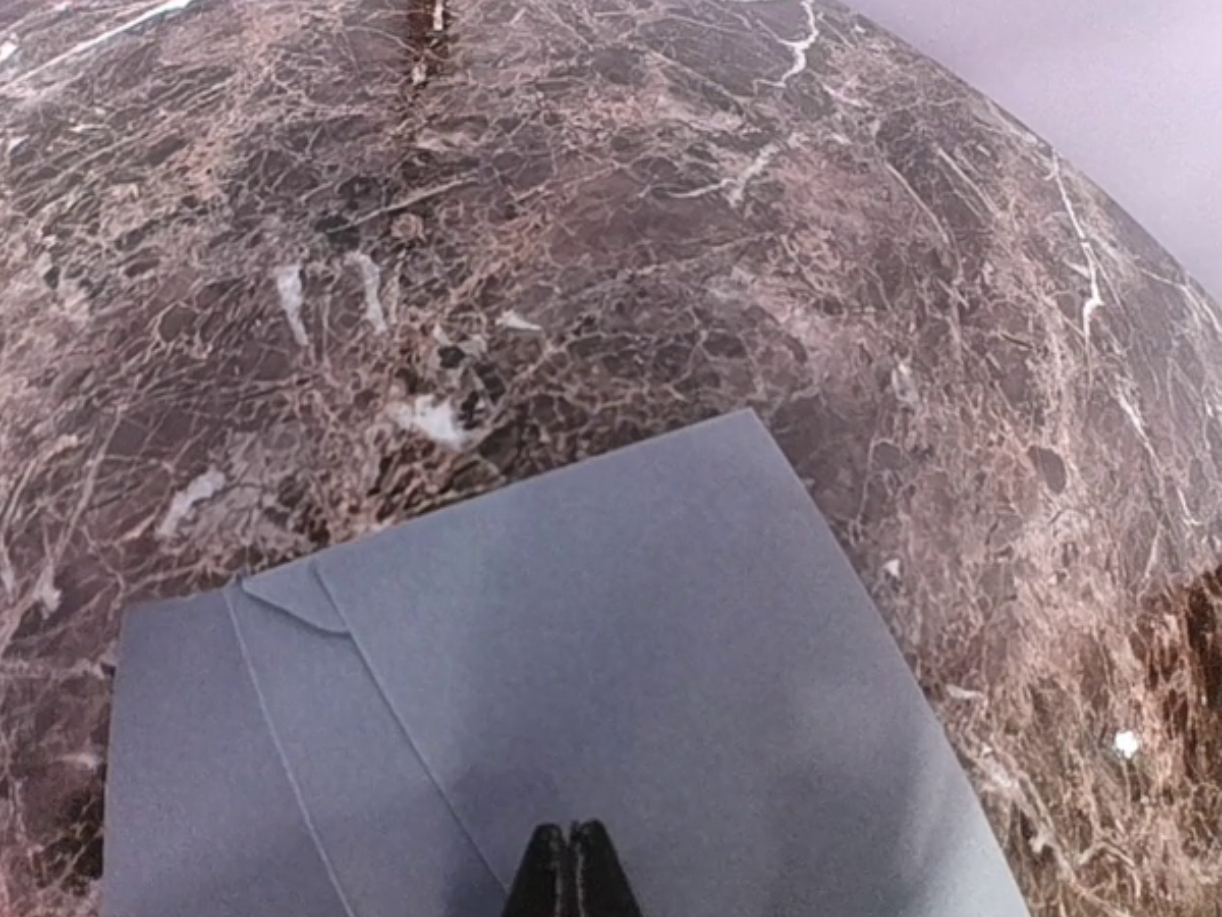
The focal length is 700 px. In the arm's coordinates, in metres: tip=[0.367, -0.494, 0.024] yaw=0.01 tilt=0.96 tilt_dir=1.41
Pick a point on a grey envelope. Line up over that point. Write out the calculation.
Grey envelope: at (591, 665)
Going straight down, the gripper lands at: (561, 852)
Error right in the image ≈ 0.005 m
Error up in the image ≈ 0.030 m
Image right, in the arm's axes = (cos(yaw), sin(yaw)) = (cos(0.01), sin(0.01)) = (1.000, 0.010)
Image up, in the arm's axes = (-sin(yaw), cos(yaw)) = (-0.010, 1.000)
Move = error right · image right + error up · image up = 0.005 · (1.000, 0.010) + 0.030 · (-0.010, 1.000) = (0.005, 0.030) m
New position = tip + move = (0.367, -0.494) + (0.005, 0.030) = (0.372, -0.464) m
Length of the move = √(0.005² + 0.030²) = 0.030 m
Lined up before moving (within 0.02 m)? 0.030 ≥ 0.02, so no
